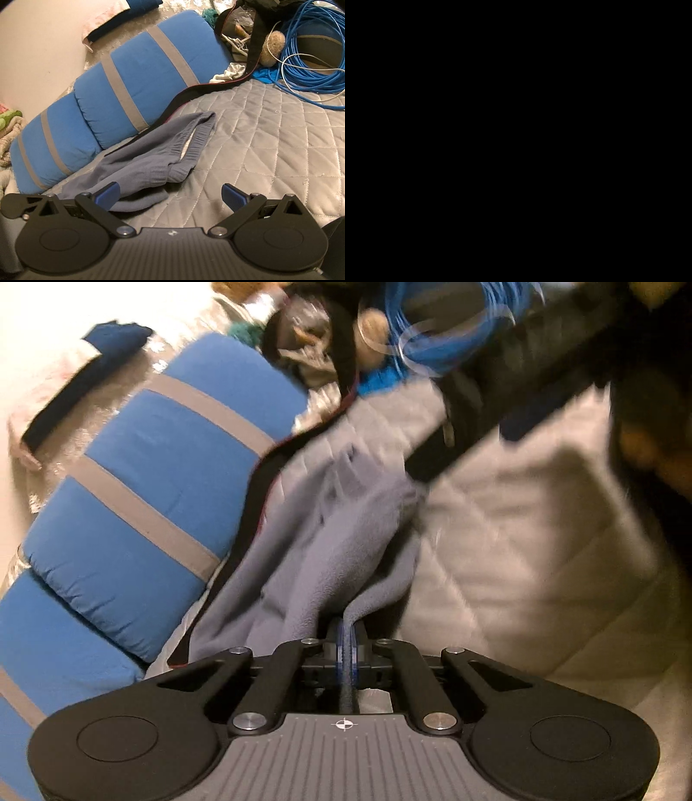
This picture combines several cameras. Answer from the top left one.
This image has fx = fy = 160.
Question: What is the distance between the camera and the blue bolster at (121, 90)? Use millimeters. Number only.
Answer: 517

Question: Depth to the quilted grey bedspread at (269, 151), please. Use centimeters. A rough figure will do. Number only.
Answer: 19

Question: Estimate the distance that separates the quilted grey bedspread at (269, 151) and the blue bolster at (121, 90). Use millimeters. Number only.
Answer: 496

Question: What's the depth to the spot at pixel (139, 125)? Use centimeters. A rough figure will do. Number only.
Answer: 55

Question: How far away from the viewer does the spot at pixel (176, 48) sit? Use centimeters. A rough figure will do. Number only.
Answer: 48

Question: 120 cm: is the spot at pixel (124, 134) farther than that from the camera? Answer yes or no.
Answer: no

